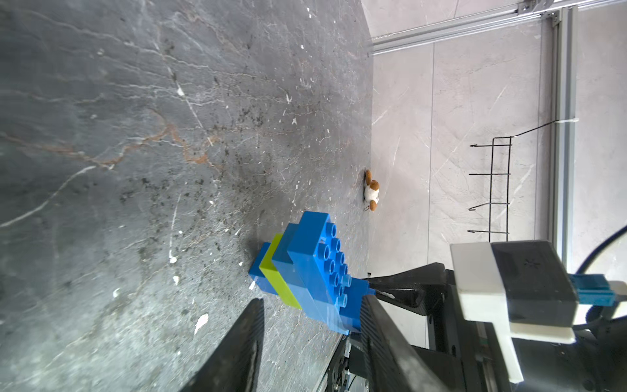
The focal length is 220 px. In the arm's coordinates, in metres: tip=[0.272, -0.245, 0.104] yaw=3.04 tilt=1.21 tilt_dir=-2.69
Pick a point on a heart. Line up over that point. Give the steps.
Heart: pixel (306, 258)
Going straight down, the gripper lands at: (175, 280)
Gap right in the image ~ 0.035 m
Gap up in the image ~ 0.011 m
Image right, in the arm's axes = (cos(yaw), sin(yaw)) = (cos(3.04), sin(3.04)) = (-0.995, 0.101)
Image up, in the arm's axes = (-sin(yaw), cos(yaw)) = (-0.101, -0.995)
Move = gap right * image right + gap up * image up = 0.035 * (-0.995, 0.101) + 0.011 * (-0.101, -0.995) = (-0.036, -0.007) m
Goal = tip + move = (0.272, -0.245) + (-0.036, -0.007) = (0.236, -0.252) m
Length of the move = sqrt((-0.036)**2 + (-0.007)**2) = 0.037 m
Lined up to begin with (within 0.02 m)? 0.037 >= 0.02, so no
